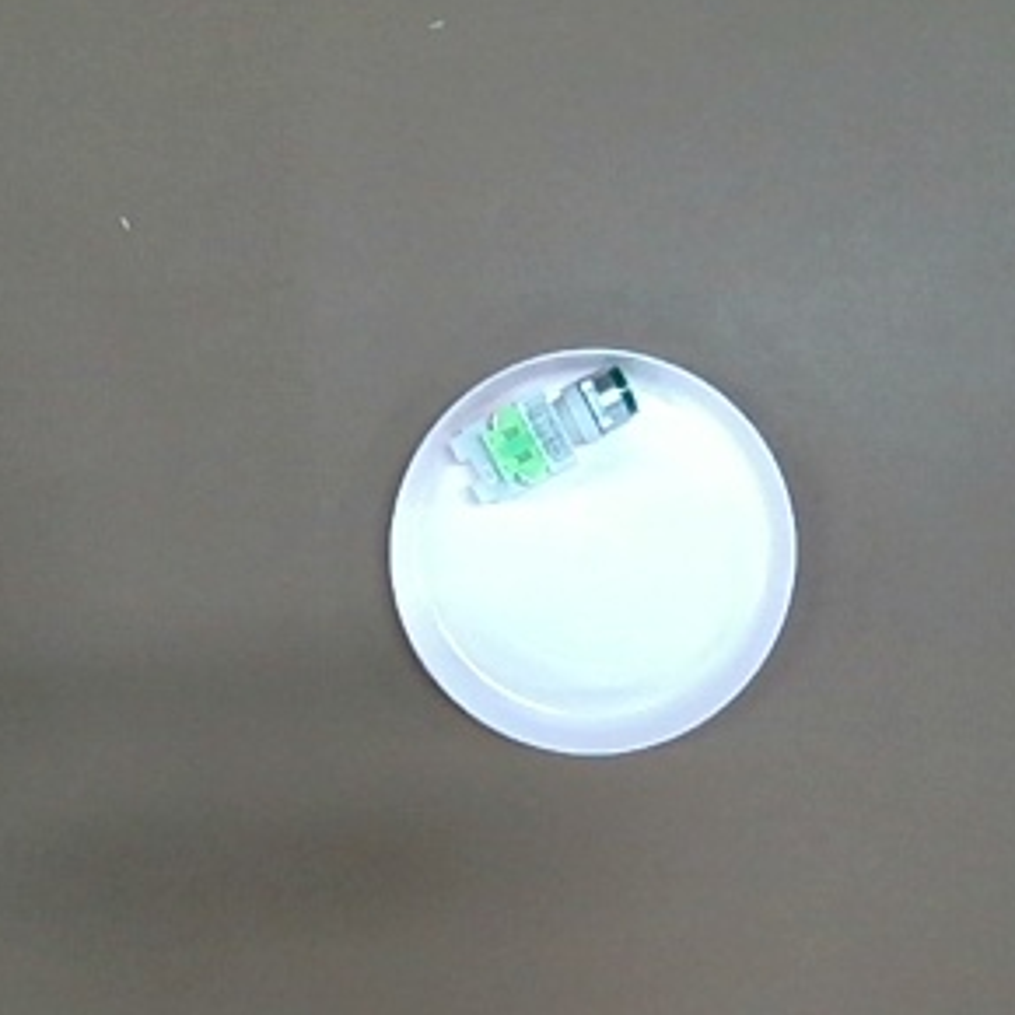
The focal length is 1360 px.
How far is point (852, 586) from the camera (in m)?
0.63
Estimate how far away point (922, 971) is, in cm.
65.7
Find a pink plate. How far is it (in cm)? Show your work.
Position in the image: (596, 568)
Edge pixels: (390, 553), (796, 553)
Apparent size = 796 - 390 = 406 px
True size: about 18.6 cm
Distance from the camera = focal length * true size / apparent size = 1360 * 18.6 / 406 = 62.3 cm
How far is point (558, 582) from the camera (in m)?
0.63
